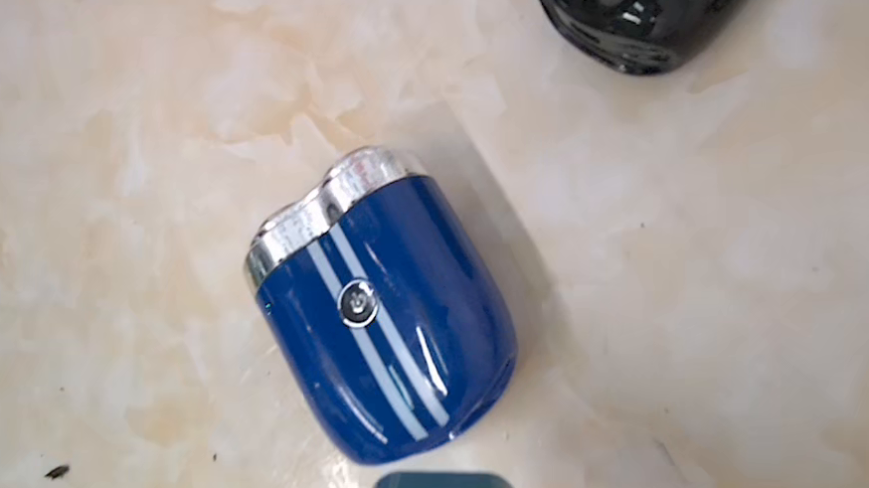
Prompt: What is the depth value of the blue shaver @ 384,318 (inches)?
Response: 6.2 in

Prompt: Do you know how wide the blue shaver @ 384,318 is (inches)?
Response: 2.1 in

